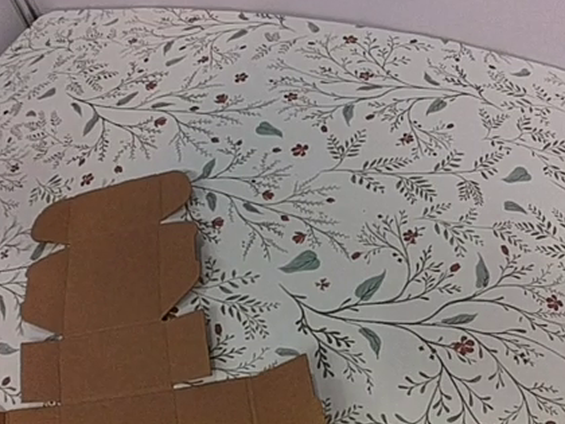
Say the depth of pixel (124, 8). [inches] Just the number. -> 27.3
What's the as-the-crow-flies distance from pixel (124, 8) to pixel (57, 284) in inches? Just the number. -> 19.8
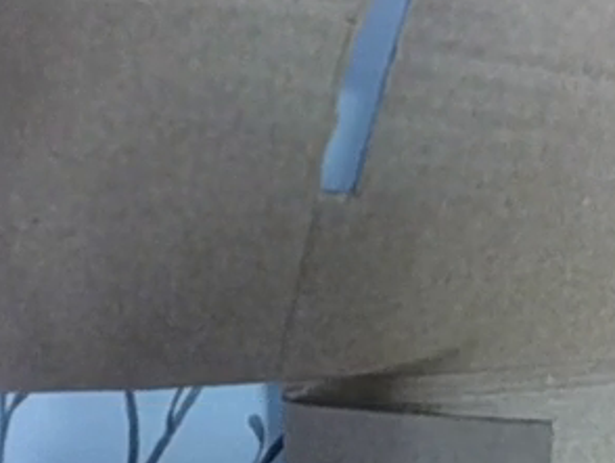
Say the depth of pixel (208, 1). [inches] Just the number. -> 2.7
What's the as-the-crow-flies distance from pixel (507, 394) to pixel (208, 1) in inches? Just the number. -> 3.1
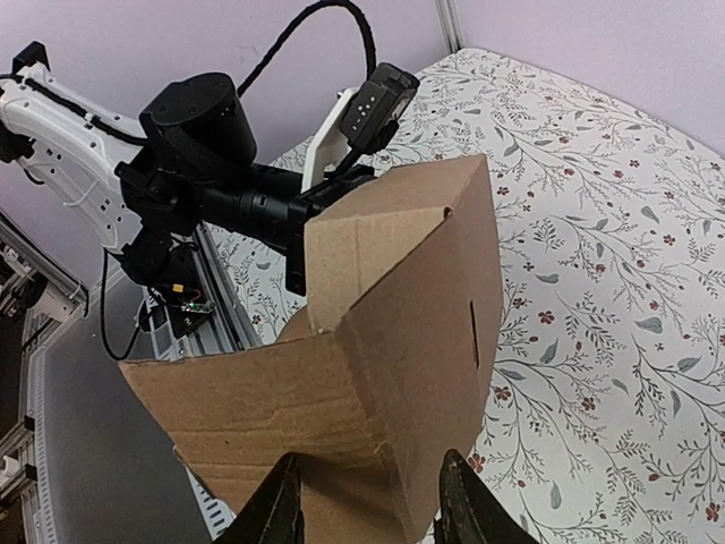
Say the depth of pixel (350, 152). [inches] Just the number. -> 9.3
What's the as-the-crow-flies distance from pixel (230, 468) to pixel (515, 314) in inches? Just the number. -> 14.3
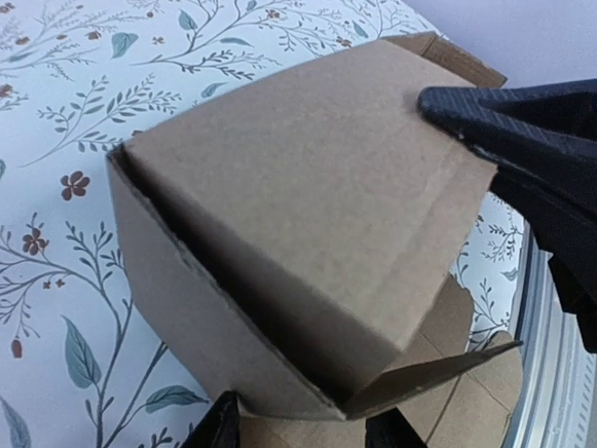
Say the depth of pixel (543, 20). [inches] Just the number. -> 15.9
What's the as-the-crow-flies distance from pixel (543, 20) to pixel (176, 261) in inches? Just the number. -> 25.1
